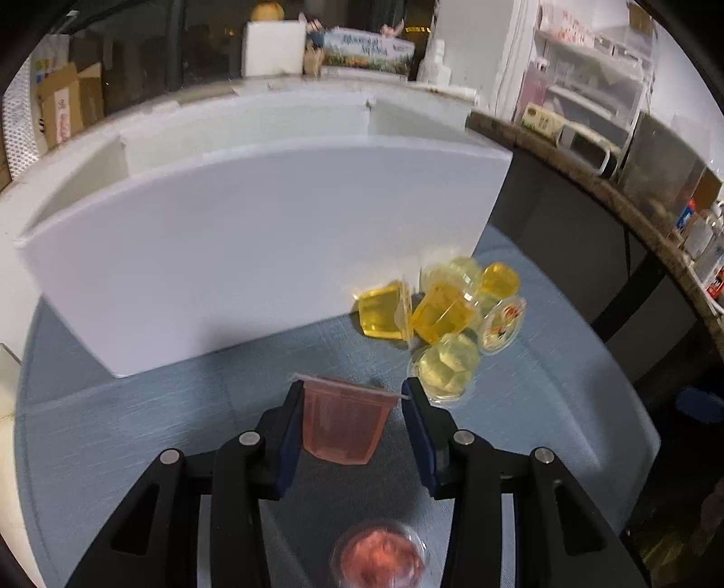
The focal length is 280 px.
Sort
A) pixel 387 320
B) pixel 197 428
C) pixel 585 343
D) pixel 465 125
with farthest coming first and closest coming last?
pixel 465 125
pixel 585 343
pixel 387 320
pixel 197 428

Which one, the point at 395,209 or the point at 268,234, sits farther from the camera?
the point at 395,209

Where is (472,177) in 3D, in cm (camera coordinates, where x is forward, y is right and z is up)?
(14.0, 6.8, 8.0)

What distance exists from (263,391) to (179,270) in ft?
0.271

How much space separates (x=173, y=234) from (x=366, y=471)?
0.477 ft

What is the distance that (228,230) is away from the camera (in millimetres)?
106

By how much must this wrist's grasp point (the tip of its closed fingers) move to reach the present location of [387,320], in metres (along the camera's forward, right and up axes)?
(0.041, 0.019, 0.031)

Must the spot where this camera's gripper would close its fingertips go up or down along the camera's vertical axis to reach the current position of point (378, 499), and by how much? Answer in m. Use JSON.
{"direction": "down", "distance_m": 0.061}

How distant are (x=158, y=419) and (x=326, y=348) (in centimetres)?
11.9

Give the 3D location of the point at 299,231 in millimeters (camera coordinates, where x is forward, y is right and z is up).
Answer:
(124, -27, 38)

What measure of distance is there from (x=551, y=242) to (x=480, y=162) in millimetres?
1161

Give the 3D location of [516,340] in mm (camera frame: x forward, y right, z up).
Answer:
(199, 129, -22)

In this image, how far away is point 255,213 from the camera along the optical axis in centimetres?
10.6

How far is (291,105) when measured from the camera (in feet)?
0.734

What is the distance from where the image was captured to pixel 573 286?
36.46 inches

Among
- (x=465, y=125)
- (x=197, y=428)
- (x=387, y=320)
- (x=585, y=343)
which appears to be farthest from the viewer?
(x=465, y=125)

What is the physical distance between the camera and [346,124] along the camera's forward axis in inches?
10.40

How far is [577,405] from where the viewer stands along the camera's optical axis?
0.538 ft

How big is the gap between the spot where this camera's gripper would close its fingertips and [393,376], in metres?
0.045

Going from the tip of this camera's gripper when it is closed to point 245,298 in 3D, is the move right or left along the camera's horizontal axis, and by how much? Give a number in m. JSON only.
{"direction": "left", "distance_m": 0.060}

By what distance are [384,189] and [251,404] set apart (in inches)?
5.34

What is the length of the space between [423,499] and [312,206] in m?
0.157

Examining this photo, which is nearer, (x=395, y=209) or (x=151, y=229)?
(x=151, y=229)

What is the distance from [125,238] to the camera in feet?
0.267

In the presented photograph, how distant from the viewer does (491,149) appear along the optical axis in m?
0.151

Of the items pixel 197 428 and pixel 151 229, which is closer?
pixel 151 229

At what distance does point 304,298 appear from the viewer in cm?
16.3
